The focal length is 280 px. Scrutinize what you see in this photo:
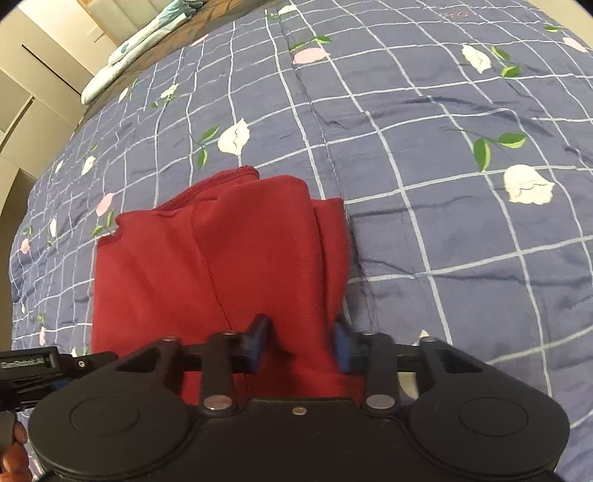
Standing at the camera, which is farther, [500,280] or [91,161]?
[91,161]

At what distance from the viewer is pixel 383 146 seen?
0.717ft

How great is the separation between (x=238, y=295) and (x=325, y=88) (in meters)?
0.240

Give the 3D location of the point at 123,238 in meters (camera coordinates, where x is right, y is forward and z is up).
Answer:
(-0.183, 0.246, 0.019)

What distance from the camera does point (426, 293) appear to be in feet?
0.560

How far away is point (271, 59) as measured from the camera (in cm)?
31.7

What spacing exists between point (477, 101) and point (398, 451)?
28.8 centimetres

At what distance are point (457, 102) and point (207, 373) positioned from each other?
11.23 inches

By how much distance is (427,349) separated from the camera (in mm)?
80

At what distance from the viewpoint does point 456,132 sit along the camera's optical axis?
0.196 metres

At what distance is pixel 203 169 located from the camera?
0.967 ft

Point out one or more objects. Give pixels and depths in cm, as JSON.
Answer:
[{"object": "bedspread", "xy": [445, 185], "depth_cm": 18.7}]

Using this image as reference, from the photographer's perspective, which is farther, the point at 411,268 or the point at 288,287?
the point at 411,268

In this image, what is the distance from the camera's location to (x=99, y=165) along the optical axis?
1.396ft

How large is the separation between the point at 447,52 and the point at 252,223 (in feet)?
0.988

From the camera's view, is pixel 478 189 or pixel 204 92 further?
pixel 204 92

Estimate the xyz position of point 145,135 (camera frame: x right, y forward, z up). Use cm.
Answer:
(-25.5, 37.4, 20.0)

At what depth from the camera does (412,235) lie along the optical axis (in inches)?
7.34
